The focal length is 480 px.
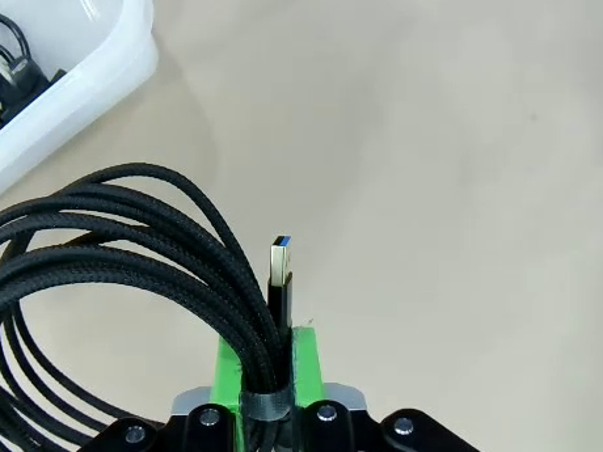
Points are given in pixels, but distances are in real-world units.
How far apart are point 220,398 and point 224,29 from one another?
288 millimetres

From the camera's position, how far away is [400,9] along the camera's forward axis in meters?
0.329

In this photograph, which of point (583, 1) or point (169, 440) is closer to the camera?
point (169, 440)

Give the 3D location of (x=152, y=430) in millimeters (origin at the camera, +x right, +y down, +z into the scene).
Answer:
(-33, 46, 97)

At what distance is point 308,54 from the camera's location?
0.330 metres

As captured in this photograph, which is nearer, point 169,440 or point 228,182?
point 169,440

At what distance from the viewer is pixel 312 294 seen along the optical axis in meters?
0.343

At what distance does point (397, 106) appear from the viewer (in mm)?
335

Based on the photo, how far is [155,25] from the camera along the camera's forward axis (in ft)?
1.068

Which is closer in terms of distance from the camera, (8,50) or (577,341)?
(8,50)

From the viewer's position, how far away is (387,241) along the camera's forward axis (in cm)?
34.2

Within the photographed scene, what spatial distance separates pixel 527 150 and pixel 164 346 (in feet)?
1.045

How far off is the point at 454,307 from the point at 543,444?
17.1cm

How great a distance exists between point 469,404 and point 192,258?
1.028 feet

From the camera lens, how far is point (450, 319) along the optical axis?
0.348 m

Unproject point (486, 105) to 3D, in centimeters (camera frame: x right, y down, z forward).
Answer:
(14.2, -9.2, 33.6)

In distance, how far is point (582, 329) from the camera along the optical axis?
0.353 meters
